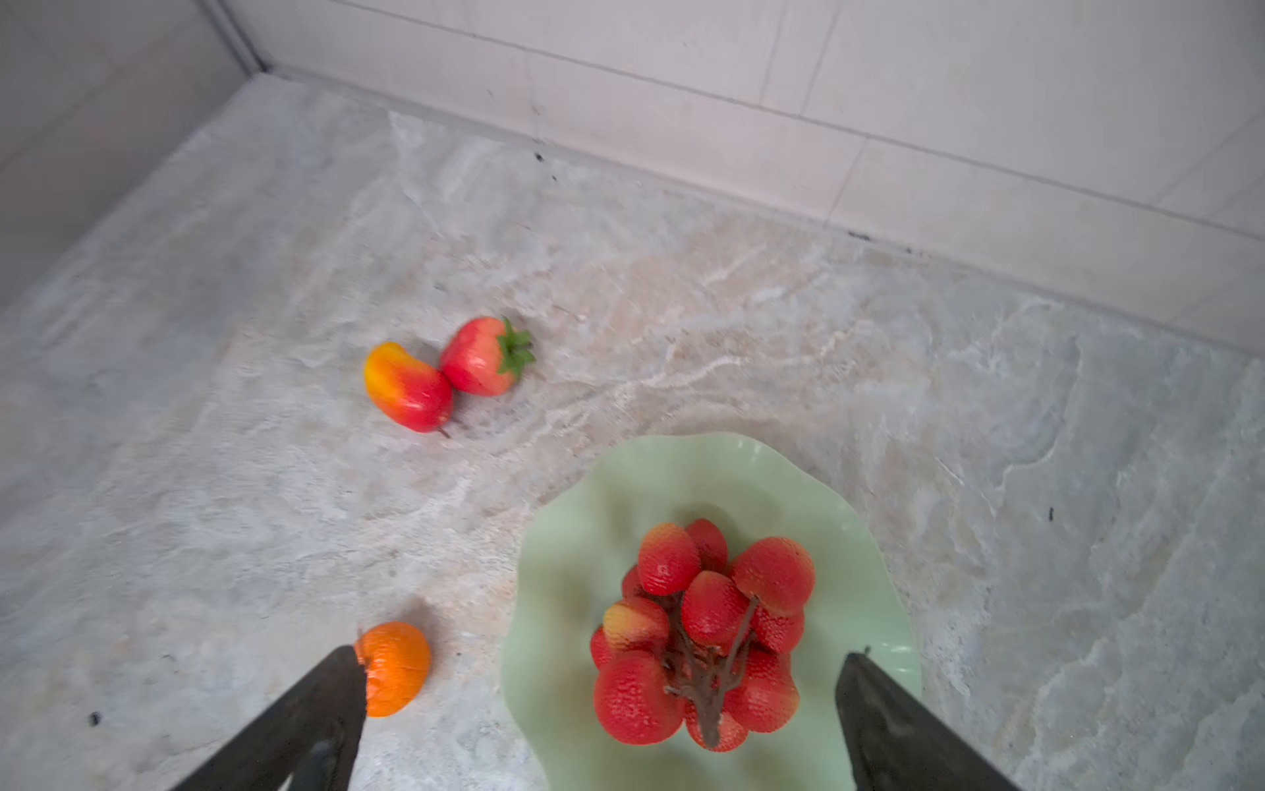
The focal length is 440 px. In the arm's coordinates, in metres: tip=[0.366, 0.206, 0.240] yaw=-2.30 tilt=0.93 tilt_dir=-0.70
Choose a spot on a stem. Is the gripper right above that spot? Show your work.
Stem: pixel (706, 677)
Spot straight below the gripper: (618, 661)
Offset right in the picture ≈ 0.044 m
Offset up in the picture ≈ -0.007 m
Picture right, in the arm's axes = (cos(yaw), sin(yaw)) = (cos(-2.30), sin(-2.30)) = (-0.666, -0.746)
Picture up, in the arm's axes = (-sin(yaw), cos(yaw)) = (0.746, -0.666)
Move = offset right · picture right + offset up · picture up = 0.044 · (-0.666, -0.746) + (-0.007) · (0.746, -0.666) = (-0.035, -0.028) m
Target = tip + move = (0.366, 0.206) + (-0.035, -0.028) = (0.331, 0.178) m
Distance to move = √((-0.035)² + (-0.028)²) = 0.045 m
Lined up (within 0.02 m)? 0.045 ≥ 0.02, so no
